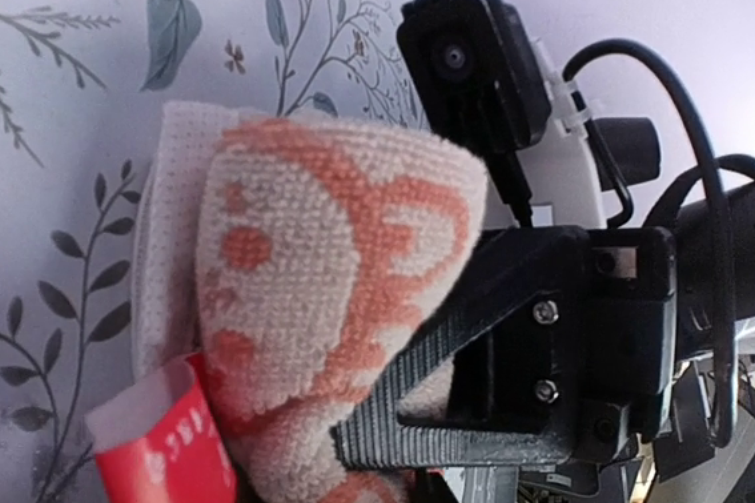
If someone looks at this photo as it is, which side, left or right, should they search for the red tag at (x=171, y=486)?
Left
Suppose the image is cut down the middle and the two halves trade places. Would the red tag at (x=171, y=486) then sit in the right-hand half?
Yes
